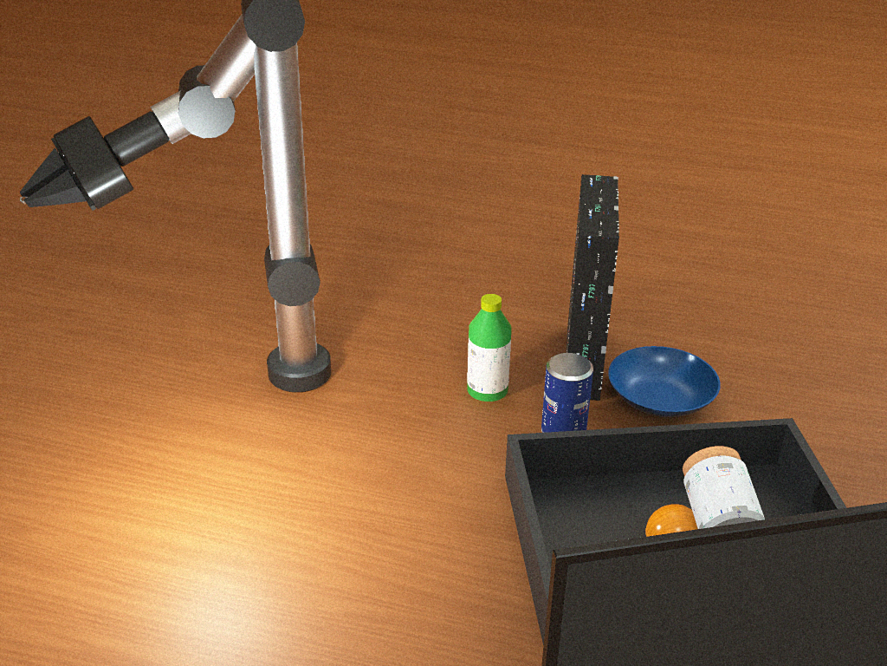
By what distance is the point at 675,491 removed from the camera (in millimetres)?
1440

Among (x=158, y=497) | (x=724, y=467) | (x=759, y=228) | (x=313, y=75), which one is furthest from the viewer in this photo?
(x=313, y=75)

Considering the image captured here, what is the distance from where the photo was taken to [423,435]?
153.8 cm

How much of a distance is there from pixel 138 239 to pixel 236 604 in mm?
962

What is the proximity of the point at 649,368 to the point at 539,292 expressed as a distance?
0.29 m

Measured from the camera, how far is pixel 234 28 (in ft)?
4.44

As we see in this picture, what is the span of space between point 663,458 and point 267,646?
0.60 m

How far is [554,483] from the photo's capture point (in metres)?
1.45

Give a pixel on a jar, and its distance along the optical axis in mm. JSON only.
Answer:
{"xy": [720, 488], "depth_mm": 1261}

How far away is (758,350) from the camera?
1.73 m

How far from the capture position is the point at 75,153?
1400mm

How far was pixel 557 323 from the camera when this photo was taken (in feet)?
5.87

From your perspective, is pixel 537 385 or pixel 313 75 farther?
pixel 313 75

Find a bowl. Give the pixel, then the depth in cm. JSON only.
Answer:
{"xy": [663, 381], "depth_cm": 164.9}

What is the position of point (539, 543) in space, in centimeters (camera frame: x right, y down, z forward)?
(11.4, 25.1, 125.6)

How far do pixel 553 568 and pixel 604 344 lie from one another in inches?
33.29

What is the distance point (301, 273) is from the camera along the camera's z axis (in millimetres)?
1512

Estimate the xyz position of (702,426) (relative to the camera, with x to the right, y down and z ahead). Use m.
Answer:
(0.356, 0.128, 1.444)

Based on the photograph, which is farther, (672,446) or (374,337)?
(374,337)
